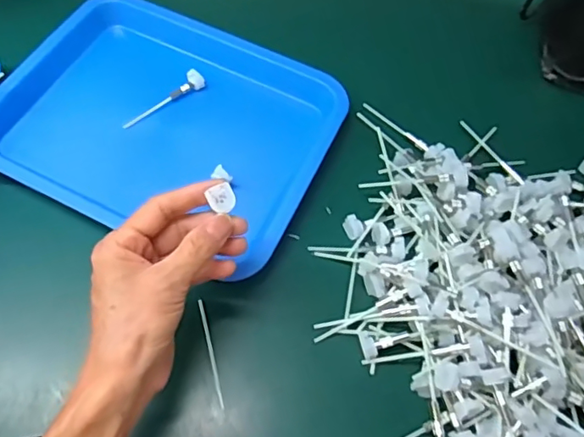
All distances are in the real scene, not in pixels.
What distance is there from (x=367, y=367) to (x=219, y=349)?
0.109 meters

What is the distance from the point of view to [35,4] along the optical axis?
60.6 centimetres

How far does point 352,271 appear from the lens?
438mm

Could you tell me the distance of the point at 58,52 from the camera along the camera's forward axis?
1.624 ft

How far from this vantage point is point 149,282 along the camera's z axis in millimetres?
302

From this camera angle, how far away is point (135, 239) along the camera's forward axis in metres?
0.321

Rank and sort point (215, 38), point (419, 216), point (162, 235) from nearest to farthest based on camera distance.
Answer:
point (162, 235) < point (419, 216) < point (215, 38)

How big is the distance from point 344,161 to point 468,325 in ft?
0.555

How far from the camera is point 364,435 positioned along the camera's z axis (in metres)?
0.388

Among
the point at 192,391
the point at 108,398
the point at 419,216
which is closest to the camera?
the point at 108,398

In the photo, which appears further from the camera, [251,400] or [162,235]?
[251,400]

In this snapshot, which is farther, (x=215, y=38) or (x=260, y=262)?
(x=215, y=38)

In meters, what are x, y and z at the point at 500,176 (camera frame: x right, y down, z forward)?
(0.183, -0.038, 0.484)

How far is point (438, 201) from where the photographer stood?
452 millimetres

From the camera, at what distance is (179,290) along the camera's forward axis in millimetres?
304

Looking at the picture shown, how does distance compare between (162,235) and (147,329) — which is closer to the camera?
(147,329)

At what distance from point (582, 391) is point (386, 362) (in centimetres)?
13.1

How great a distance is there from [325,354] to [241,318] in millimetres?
68

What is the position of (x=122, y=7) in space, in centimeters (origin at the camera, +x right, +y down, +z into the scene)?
(-17.2, -21.4, 52.0)

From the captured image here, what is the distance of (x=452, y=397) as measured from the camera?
1.268 ft

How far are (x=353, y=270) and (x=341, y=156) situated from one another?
0.344ft

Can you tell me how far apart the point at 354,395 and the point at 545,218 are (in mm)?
206

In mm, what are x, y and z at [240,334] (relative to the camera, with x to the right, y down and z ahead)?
(-39, 86, 409)
